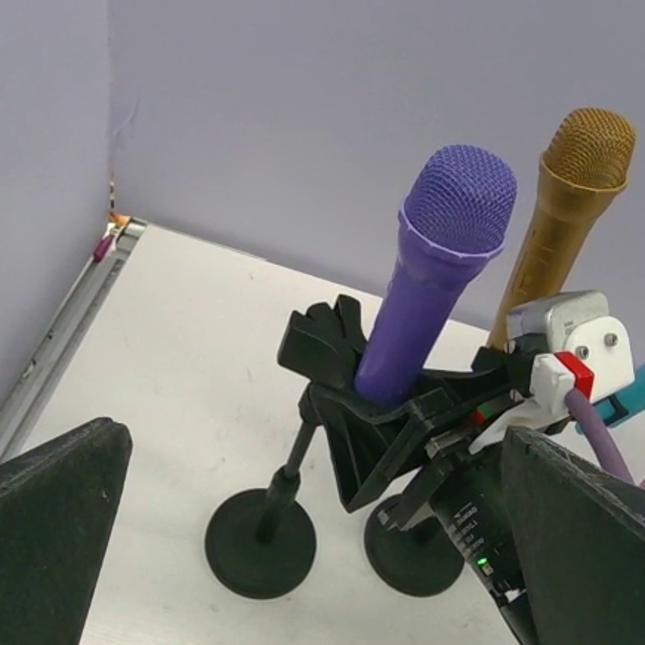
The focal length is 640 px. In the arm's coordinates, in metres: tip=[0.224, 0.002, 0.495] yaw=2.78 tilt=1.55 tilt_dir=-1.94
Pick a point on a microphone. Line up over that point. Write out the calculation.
Microphone: at (460, 198)
Spot straight below the gripper: below the picture
Offset right in the picture ≈ 0.061 m
Offset up in the picture ≈ 0.132 m
Picture right, in the arm's axes = (cos(yaw), sin(yaw)) = (cos(2.78), sin(2.78)) = (-0.935, 0.354)
Picture up, in the arm's axes = (-sin(yaw), cos(yaw)) = (-0.354, -0.935)
Move = offset right × picture right + offset up × picture up = 0.061 × (-0.935, 0.354) + 0.132 × (-0.354, -0.935) = (-0.104, -0.102) m
Target = tip + move = (0.224, 0.002) + (-0.104, -0.102) = (0.120, -0.100) m
Length of the move = √((-0.104)² + (-0.102)²) = 0.146 m
Already lined up (within 0.02 m)? 0.146 ≥ 0.02, so no
